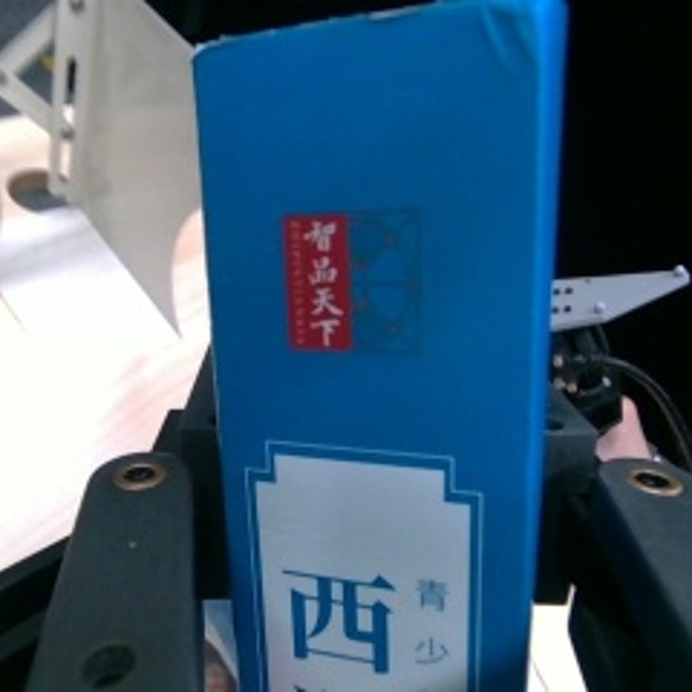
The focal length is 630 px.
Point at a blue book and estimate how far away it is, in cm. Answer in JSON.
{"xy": [379, 116], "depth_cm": 6.0}
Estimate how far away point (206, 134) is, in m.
0.065
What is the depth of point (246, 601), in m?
0.076
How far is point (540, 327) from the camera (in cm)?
6.1
